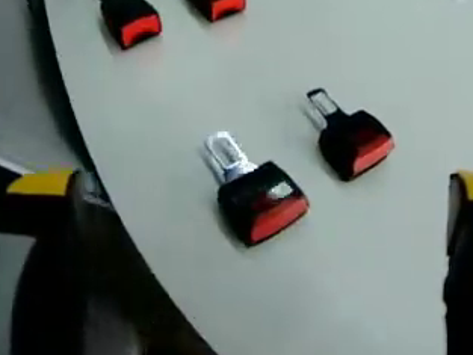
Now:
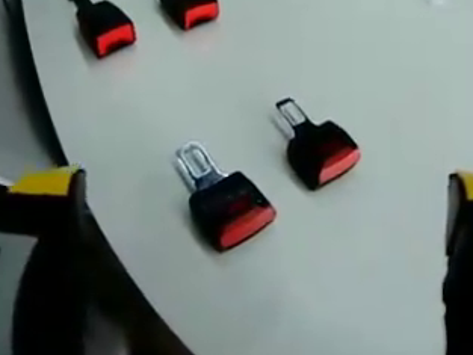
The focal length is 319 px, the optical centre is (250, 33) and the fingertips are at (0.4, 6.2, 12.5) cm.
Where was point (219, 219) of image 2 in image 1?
[249, 212]
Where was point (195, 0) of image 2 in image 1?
out of view
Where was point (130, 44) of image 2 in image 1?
[156, 35]
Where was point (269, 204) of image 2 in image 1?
[302, 195]
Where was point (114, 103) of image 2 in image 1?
[139, 94]
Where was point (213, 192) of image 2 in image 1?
[243, 184]
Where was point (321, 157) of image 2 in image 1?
[354, 147]
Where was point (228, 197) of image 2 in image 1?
[259, 188]
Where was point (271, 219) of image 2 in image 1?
[304, 211]
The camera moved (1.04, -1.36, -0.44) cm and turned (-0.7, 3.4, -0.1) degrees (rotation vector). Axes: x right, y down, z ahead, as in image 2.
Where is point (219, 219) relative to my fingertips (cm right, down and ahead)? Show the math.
In image 1: (249, 212)
Lens distortion: too large to triangulate
Depth ≈ 18.8 cm
Right of the camera ≈ -2.1 cm
Down from the camera ≈ 12.5 cm
Offset = (right, down, depth) − fingertips = (-2.1, 12.5, 18.8) − (0.4, 6.2, 12.5) = (-2.5, 6.3, 6.3) cm
Would the fingertips close on that exact spot? no
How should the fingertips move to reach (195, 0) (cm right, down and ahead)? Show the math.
In image 1: out of view, so can't triangulate
Depth ≈ 36.0 cm
Right of the camera = (x − centre x) × depth ÷ focal length = (195 − 250) × 36.0 ÷ 319 = -6.2 cm
Down from the camera = (y − centre y) × depth ÷ focal length = (0 − 33) × 36.0 ÷ 319 = -3.7 cm
Offset = (right, down, depth) − fingertips = (-6.2, -3.7, 36.0) − (0.4, 6.2, 12.5) = (-6.6, -9.9, 23.5) cm
Would the fingertips close on that exact spot? no
